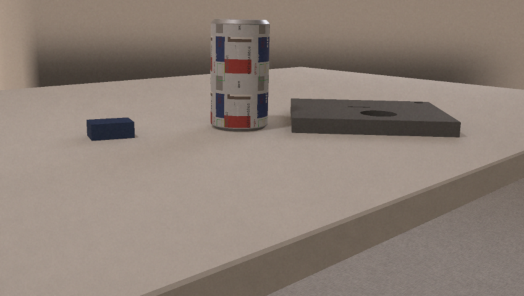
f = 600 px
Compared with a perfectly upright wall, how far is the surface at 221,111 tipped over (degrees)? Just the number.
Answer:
0
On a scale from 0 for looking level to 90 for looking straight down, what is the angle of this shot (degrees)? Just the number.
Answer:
13
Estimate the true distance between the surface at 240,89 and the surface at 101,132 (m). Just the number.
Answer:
0.154
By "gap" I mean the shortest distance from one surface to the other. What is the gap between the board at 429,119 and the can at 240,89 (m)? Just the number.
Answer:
0.027
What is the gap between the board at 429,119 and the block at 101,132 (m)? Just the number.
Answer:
0.171
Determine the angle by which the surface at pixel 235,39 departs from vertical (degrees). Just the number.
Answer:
0
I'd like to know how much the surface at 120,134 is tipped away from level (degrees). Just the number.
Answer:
90
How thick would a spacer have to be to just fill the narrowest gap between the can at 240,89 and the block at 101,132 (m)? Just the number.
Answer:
0.093
